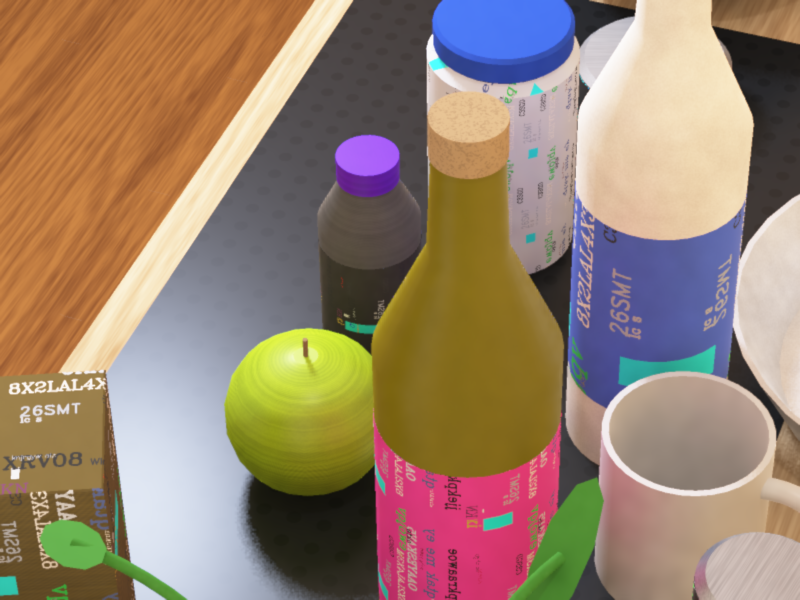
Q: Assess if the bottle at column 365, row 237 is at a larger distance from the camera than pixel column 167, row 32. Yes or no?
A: no
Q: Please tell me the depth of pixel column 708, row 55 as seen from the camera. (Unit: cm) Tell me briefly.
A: Its depth is about 106 cm.
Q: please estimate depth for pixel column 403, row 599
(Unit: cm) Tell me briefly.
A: Maybe 106 cm.
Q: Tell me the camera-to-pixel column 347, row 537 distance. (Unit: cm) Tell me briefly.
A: About 117 cm from the camera.
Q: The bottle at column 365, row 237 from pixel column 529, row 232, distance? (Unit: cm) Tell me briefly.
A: About 12 cm, straight-line.
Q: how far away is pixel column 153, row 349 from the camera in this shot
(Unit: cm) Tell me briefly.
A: That's 126 cm.
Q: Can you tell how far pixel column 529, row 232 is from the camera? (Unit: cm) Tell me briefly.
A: Its depth is about 127 cm.
